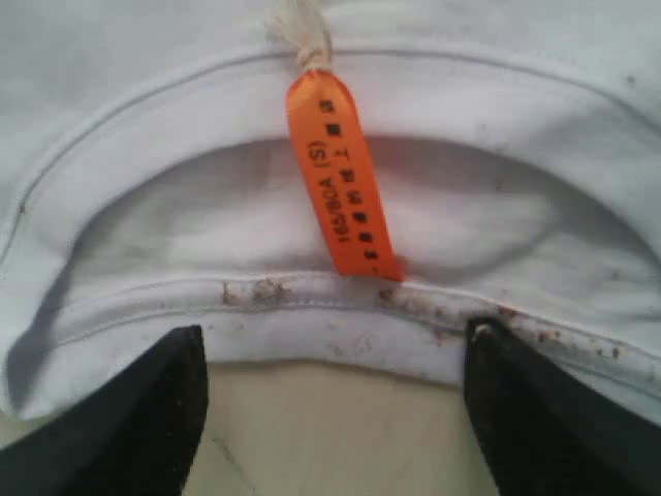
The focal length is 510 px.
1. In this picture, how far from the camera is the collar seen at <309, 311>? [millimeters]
125 mm
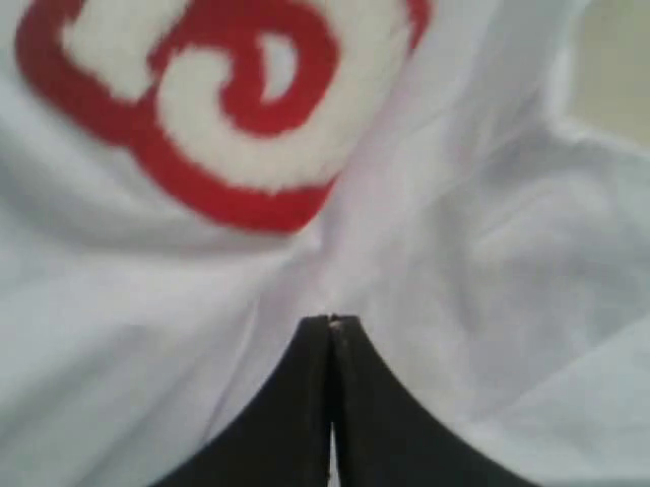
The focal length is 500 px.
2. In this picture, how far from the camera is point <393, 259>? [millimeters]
183 mm
